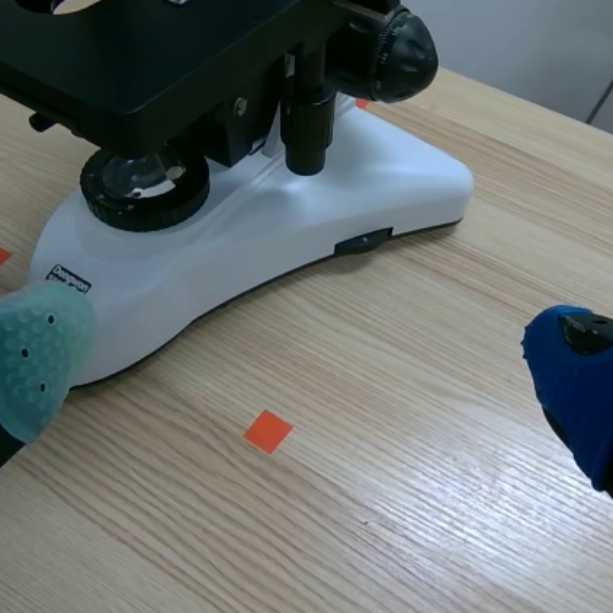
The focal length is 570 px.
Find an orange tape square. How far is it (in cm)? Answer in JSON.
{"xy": [266, 432], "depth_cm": 31.0}
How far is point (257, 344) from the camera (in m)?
0.341
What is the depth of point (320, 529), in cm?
28.3
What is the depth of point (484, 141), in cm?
47.5
